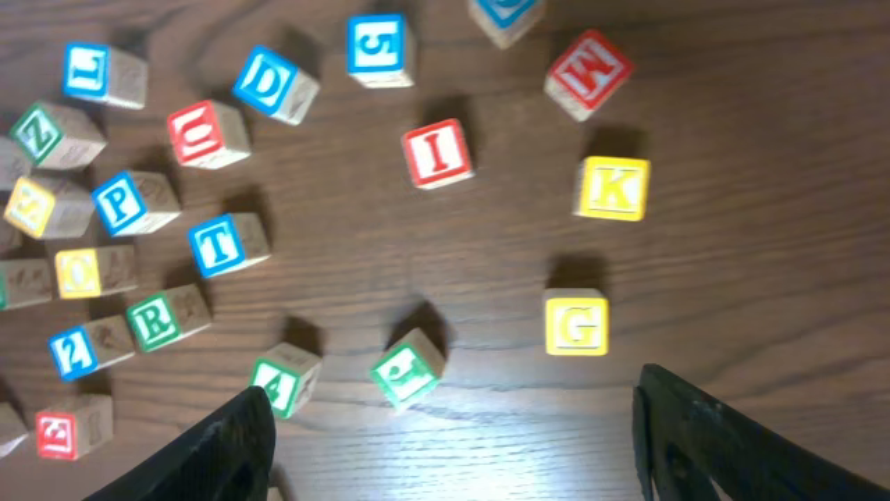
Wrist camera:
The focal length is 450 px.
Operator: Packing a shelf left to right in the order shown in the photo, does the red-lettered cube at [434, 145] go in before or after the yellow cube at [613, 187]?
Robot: Before
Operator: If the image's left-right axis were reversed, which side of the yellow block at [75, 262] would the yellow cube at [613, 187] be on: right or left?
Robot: Left
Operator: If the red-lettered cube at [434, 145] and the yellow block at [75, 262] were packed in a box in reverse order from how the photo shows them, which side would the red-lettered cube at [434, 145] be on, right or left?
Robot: Left
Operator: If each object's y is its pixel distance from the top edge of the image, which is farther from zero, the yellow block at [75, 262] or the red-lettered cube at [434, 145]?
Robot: The yellow block
